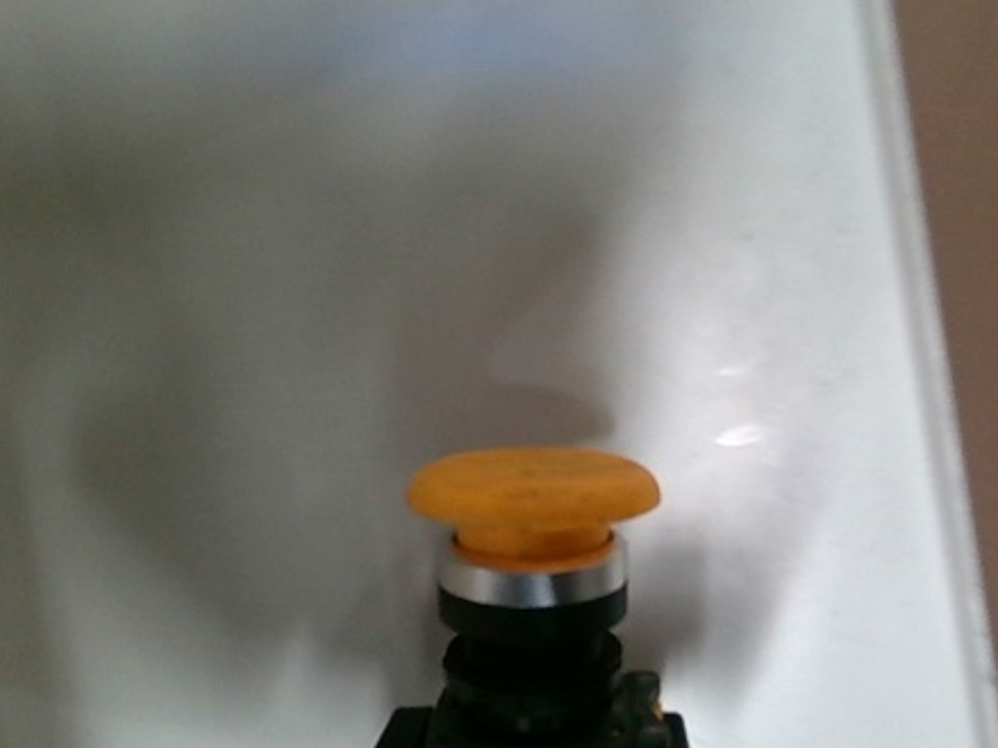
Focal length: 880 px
The physical length of the orange-yellow-capped button seen at column 528, row 508 comes to roughly 4 cm.
Judging by eye, the orange-yellow-capped button seen at column 528, row 508 is 15 cm from the camera.
